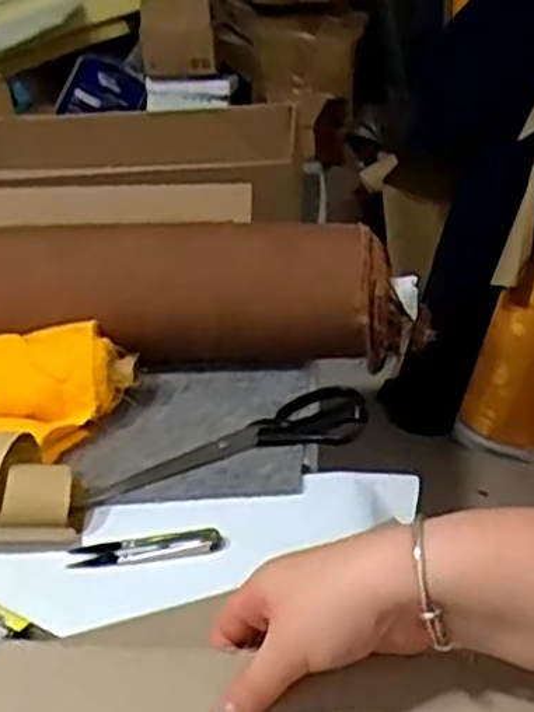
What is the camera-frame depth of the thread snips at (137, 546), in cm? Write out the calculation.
Edge pixels: (69, 564), (225, 541)
Physical span across the line of sight: about 10.9 cm
Apparent span = sqrt((225 - 69)^2 + (564 - 541)^2) = 158 px
Focal length: about 880 px
Distance = focal length * physical span / apparent span = 880 * 10.9 / 158 = 60.7 cm
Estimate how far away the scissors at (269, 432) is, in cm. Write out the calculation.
Edge pixels: (73, 490), (368, 417)
Physical span across the line of sight: about 24.1 cm
Apparent span = sqrt((368 - 73)^2 + (490 - 417)^2) = 304 px
Distance = focal length * physical span / apparent span = 880 * 24.1 / 304 = 69.8 cm
